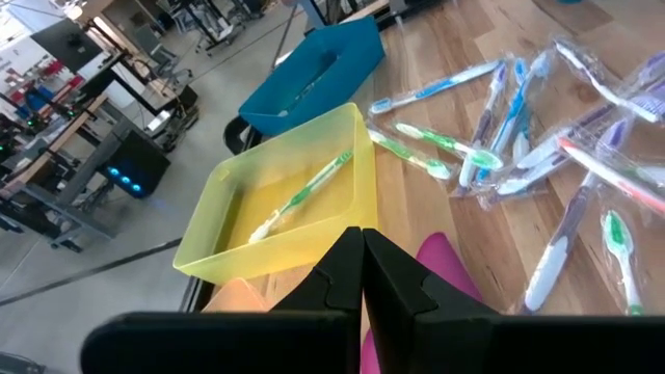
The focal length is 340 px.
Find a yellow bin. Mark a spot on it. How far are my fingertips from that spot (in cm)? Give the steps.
Where the fingertips would meet: pixel (365, 248), depth ≈ 11.0 cm
Yellow bin: pixel (255, 181), depth ≈ 55.3 cm
Ahead = object depth − fingertip depth = 55.3 − 11.0 = 44.3 cm
Right of the fingertips ≈ -14.1 cm
Down from the fingertips ≈ -3.3 cm
Total distance = √(ahead² + right² + down²) = √(44.3² + (-14.1)² + (-3.3)²) = 46.6 cm
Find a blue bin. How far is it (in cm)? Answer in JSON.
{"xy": [292, 91], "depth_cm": 73.9}
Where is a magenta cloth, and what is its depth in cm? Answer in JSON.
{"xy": [437, 256], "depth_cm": 30.1}
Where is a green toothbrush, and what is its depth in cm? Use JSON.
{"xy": [334, 166], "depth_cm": 47.6}
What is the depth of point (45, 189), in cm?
293.7
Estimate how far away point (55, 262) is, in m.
3.634
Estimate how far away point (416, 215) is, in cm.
35.7
